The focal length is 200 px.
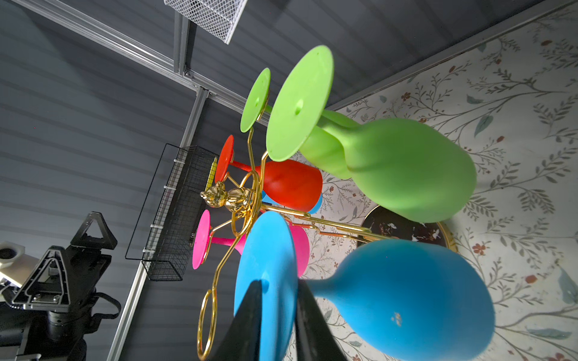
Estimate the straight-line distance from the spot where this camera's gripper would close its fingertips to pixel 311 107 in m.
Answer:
0.10

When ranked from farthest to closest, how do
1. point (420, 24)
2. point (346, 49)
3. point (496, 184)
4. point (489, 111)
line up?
point (346, 49)
point (420, 24)
point (489, 111)
point (496, 184)

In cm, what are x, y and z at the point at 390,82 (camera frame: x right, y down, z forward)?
(26.2, -20.3, 47.0)

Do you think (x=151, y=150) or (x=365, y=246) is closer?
(x=365, y=246)

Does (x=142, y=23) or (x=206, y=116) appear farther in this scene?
(x=206, y=116)

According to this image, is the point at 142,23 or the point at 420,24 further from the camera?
the point at 142,23

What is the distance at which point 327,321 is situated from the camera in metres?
0.07

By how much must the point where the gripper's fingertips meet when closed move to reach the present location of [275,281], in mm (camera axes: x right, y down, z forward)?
(0, -5, -1)

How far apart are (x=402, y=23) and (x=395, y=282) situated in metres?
0.44

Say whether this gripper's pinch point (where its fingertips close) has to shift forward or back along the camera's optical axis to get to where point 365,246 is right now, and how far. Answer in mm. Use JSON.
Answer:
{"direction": "forward", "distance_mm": 60}

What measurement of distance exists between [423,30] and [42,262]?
2.307 feet

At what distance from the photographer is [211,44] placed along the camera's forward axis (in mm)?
566

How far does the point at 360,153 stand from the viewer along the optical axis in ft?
0.53

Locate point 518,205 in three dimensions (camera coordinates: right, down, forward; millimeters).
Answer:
(290, 33, 244)

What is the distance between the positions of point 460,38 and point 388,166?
0.40 metres

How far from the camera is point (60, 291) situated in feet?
0.94

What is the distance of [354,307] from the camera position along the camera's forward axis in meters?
0.13

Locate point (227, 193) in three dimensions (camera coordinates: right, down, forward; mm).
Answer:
(-52, 17, 206)

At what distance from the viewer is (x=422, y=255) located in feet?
0.46

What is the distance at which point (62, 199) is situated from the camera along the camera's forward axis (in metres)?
0.58

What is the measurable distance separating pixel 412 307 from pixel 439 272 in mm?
32

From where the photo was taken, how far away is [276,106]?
16.9cm

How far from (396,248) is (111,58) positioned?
88.7cm

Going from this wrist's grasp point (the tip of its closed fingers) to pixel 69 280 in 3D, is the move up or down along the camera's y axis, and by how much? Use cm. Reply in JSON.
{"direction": "down", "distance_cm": 8.7}

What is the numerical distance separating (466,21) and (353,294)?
0.47 m

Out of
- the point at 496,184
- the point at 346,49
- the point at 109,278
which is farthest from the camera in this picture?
the point at 109,278

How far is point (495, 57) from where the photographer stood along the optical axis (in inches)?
12.05
